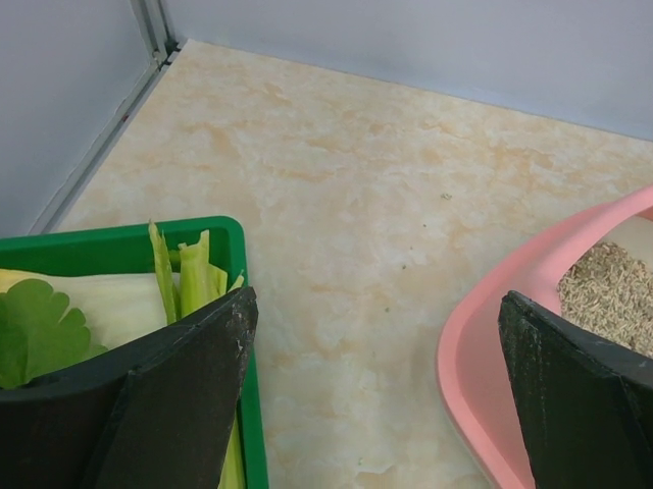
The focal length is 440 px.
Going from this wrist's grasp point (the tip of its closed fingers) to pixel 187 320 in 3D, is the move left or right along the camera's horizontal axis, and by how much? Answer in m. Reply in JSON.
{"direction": "left", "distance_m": 0.051}

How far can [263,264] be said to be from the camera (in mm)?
411

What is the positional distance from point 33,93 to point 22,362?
0.970ft

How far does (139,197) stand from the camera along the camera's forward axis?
446mm

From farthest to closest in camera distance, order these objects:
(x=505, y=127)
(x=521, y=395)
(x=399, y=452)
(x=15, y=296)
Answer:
(x=505, y=127)
(x=399, y=452)
(x=15, y=296)
(x=521, y=395)

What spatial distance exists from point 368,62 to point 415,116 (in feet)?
0.337

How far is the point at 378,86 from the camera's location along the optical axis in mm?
558

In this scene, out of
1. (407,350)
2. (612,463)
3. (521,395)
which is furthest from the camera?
(407,350)

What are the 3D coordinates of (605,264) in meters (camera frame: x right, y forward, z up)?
(0.262, 0.388, -0.019)

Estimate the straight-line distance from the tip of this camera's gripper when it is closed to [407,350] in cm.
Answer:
23.9

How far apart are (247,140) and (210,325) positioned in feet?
1.339

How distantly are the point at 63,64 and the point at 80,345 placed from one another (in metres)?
0.333

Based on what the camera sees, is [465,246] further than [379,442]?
Yes

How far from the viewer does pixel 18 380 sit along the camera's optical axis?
9.81 inches

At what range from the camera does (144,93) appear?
58.1 cm

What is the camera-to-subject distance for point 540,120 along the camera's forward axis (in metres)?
0.541

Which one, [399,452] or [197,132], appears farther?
[197,132]

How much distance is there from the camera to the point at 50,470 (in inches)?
2.47

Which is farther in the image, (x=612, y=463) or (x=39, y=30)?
(x=39, y=30)

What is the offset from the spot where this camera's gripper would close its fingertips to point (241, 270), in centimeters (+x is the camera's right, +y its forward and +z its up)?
(-7.9, 18.9, 0.0)

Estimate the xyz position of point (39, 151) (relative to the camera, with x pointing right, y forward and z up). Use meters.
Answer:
(-0.280, 0.462, 0.092)

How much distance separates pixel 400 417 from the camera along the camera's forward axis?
13.43 inches

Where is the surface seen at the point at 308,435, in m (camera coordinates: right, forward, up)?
(-0.013, 0.333, -0.144)

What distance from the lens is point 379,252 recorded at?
42.3 cm

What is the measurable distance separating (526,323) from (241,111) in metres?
0.464

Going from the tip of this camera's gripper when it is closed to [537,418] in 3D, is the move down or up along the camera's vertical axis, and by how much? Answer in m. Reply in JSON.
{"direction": "down", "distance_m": 0.026}

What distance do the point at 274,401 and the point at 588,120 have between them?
0.523m
